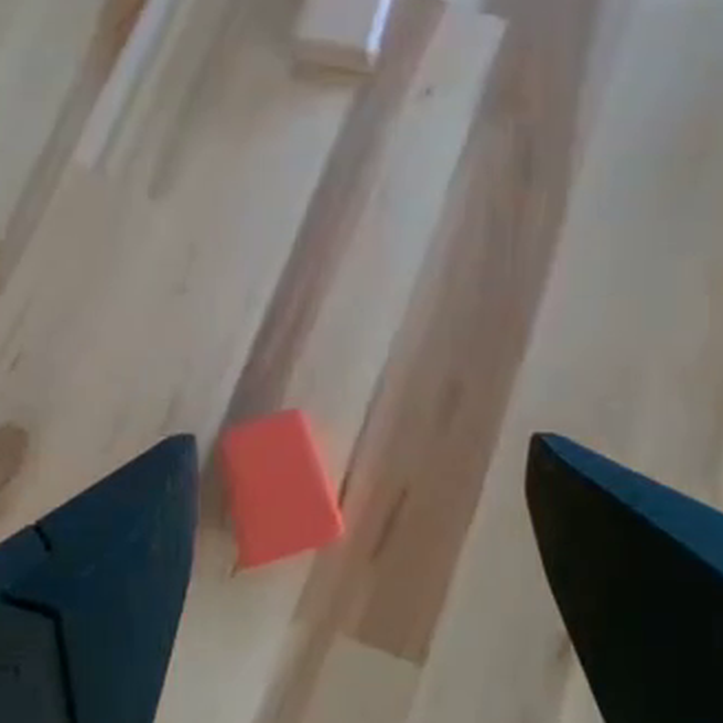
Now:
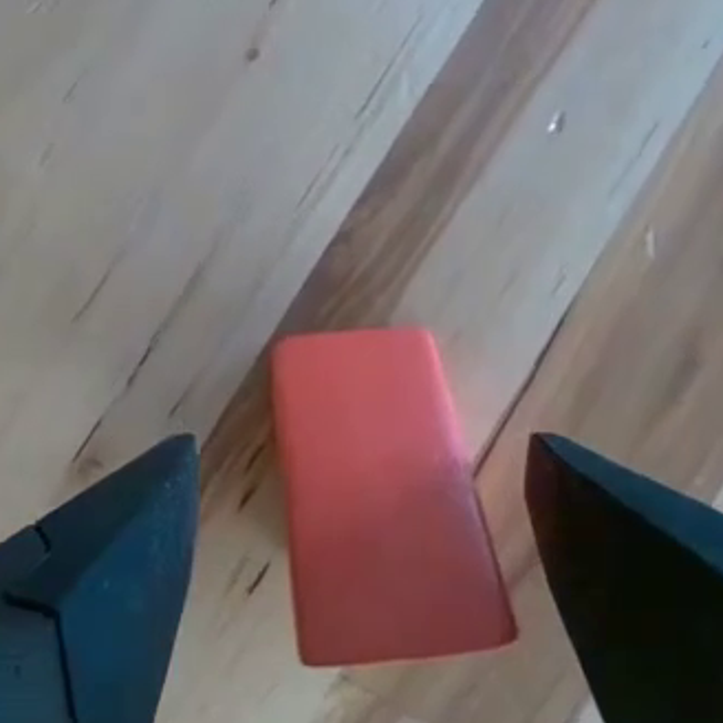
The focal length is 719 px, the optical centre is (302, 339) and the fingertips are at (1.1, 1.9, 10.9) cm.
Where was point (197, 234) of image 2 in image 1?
[168, 383]
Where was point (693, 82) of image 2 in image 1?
[417, 259]
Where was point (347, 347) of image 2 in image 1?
[255, 426]
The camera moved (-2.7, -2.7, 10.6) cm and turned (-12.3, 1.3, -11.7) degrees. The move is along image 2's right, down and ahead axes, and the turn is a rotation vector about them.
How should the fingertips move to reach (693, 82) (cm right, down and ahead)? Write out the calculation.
Same point in image 1: (417, 259)
Lens distortion: small
Corrected for the turn = (417, 259) rotated by (12.3, -1.3, 11.7) degrees = (436, 123)
Parallax in x = 436 − 693 = -257 px
Pixels from centre = 436 − 302 = 134 px
Depth = (focal length × move right − pixels from centre × move ahead) / parallax = (719 × (-2.7) − 134 × 10.6) / (-257) = (-1941.3 − 1420.4) / (-257) = -3361.7 / (-257) = 13.1 cm
Right of the camera = (x − centre x) × depth / focal length = (693 − 302) × 13.1 / 719 = 7.1 cm
Down from the camera = (y − centre y) × depth / focal length = (82 − 339) × 13.1 / 719 = -4.7 cm
From the fingertips = (right, down, depth) − fingertips = (7.1, -4.7, 13.1) − (1.1, 1.9, 10.9) = (6.0, -6.6, 2.2) cm
Would the fingertips close on that exact spot? no
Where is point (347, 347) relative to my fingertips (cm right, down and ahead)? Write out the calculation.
Same point in image 1: (255, 426)
Lens distortion: small
Corrected for the turn = (255, 426) rotated by (12.3, -1.3, 11.7) degrees = (238, 259)
Parallax in x = 238 − 347 = -109 px
Pixels from centre = 238 − 302 = -64 px
Depth = (focal length × move right − pixels from centre × move ahead) / parallax = (719 × (-2.7) − (-64) × 10.6) / (-109) = (-1941.3 − (-678.4)) / (-109) = -1262.9 / (-109) = 11.6 cm
Right of the camera = (x − centre x) × depth / focal length = (347 − 302) × 11.6 / 719 = 0.7 cm
Down from the camera = (y − centre y) × depth / focal length = (347 − 339) × 11.6 / 719 = 0.1 cm
From the fingertips = (right, down, depth) − fingertips = (0.7, 0.1, 11.6) − (1.1, 1.9, 10.9) = (-0.4, -1.8, 0.7) cm
Would the fingertips close on that exact spot? maybe
